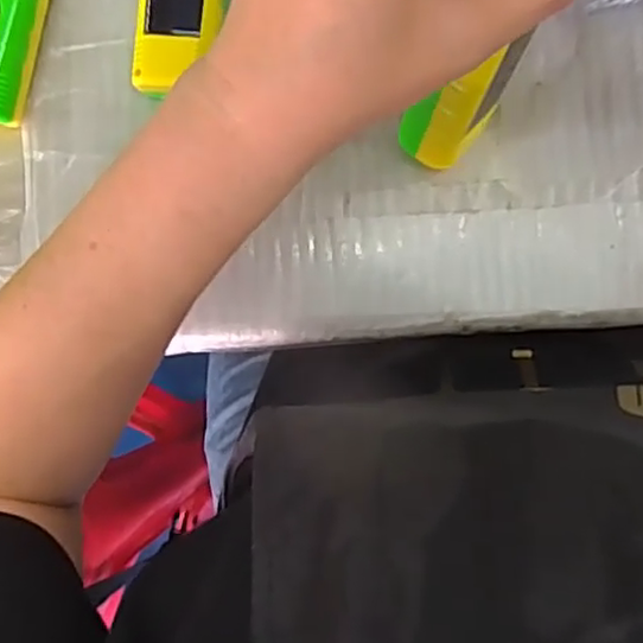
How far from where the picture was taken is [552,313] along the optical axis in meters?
0.374

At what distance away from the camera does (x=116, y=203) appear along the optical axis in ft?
0.825

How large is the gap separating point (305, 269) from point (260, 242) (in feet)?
0.086

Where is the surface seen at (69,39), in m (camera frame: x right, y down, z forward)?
(-0.133, -0.148, 0.376)

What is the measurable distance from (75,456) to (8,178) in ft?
0.578

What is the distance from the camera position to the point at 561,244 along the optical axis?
0.369m

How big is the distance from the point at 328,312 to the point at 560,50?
0.556 ft

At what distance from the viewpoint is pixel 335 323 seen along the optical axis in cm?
37.7

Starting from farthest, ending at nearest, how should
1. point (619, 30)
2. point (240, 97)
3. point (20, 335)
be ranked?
point (619, 30)
point (20, 335)
point (240, 97)

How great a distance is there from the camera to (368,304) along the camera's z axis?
14.75 inches

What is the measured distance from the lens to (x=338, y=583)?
7.99 inches

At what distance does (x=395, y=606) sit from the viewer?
0.628 feet

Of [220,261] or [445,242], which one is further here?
[445,242]

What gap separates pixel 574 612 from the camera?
0.177 meters

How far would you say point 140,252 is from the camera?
250mm

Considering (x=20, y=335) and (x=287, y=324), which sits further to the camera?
(x=287, y=324)

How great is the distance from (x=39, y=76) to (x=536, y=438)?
1.008 feet

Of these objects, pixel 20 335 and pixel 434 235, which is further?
pixel 434 235

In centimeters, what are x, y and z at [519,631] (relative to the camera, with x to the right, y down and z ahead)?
(4.4, 7.0, 17.8)

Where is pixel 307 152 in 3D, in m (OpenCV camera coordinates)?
(-0.005, -0.054, 0.235)

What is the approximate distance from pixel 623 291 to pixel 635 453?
16.7 cm

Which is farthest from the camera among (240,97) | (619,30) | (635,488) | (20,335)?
(619,30)

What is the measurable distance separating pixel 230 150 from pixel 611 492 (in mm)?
146
